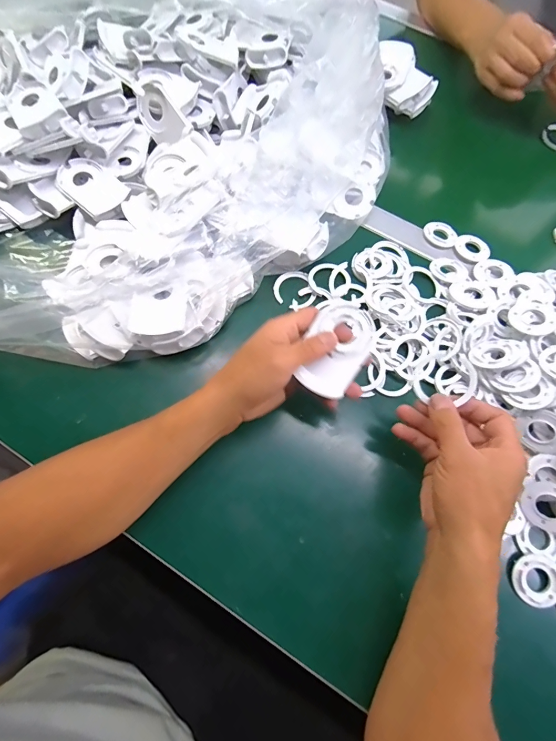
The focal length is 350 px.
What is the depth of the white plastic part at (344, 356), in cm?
32.2
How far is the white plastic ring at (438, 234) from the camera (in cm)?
45.8
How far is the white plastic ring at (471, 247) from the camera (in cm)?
45.0
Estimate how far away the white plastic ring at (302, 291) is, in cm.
42.7
